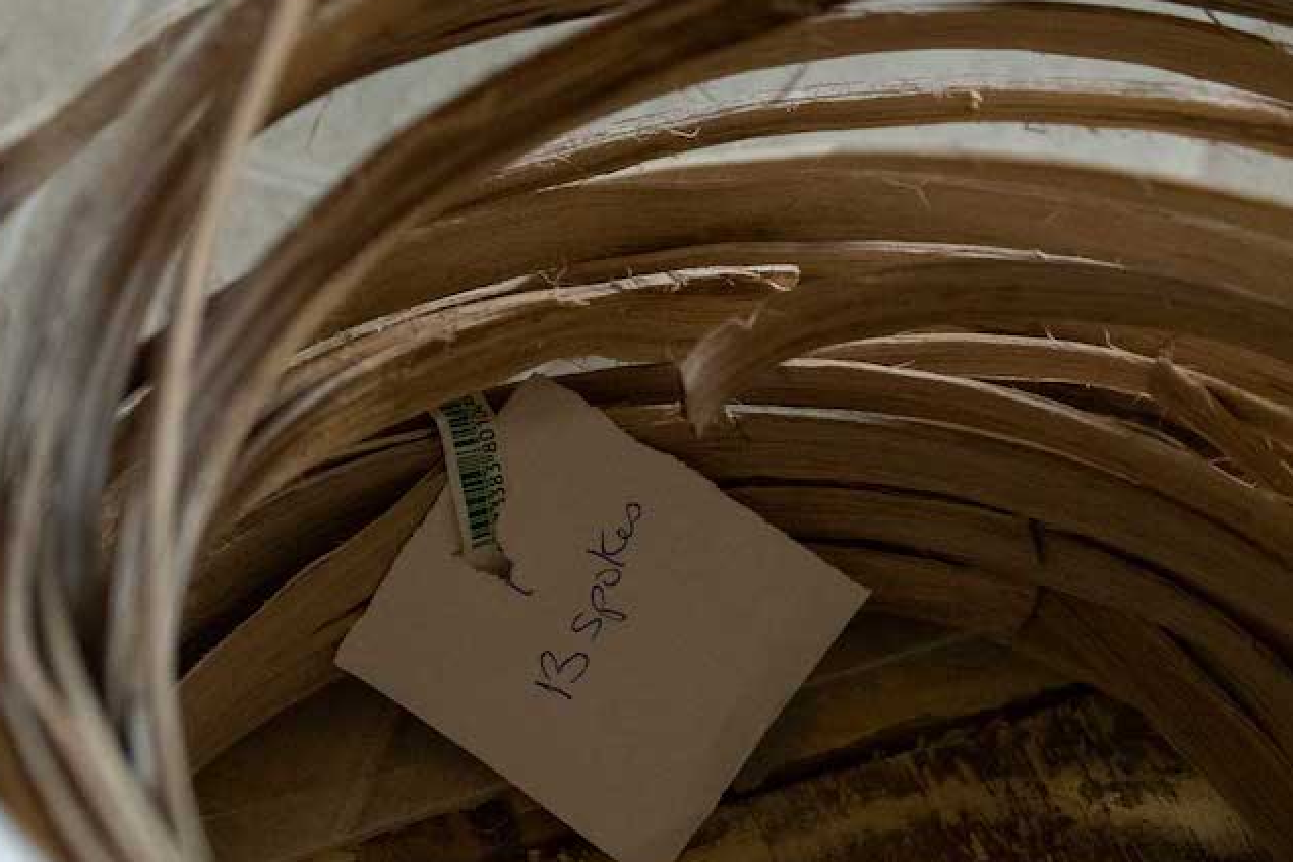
the handwritten paper tag @ 604,629 depth: 24 inches.
the surface at 291,301 vs the surface at 771,186 nearer: The surface at 291,301.
d(the barcode on sticker @ 474,468, the surface at 511,749): 2 inches.
sensor-to-barcode on sticker @ 474,468 distance: 23 inches.
depth to the surface at 368,659: 24 inches.
the handwritten paper tag @ 604,629 to the surface at 291,301 straight line: 5 inches.
camera depth of the surface at 511,749: 24 inches.
